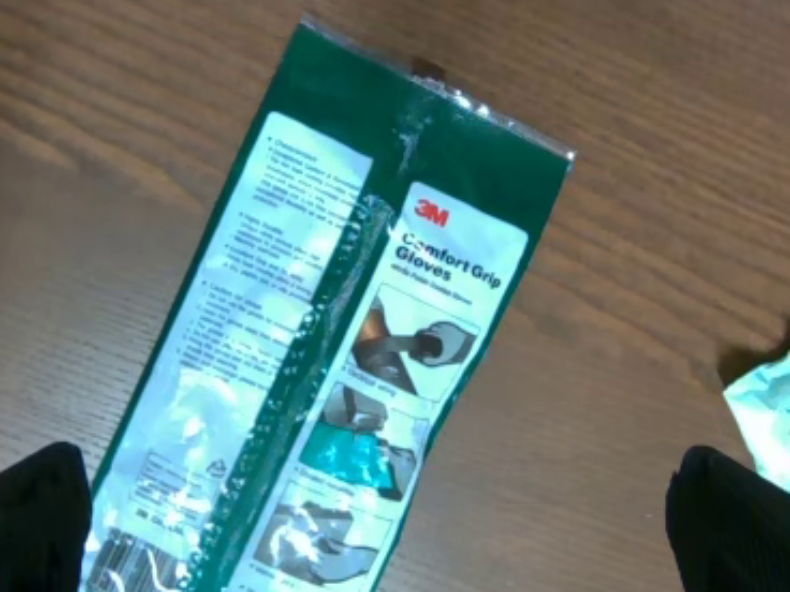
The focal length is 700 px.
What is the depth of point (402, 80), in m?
0.313
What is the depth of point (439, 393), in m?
0.308
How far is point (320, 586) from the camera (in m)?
0.308
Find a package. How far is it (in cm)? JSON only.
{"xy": [381, 215], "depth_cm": 30.6}
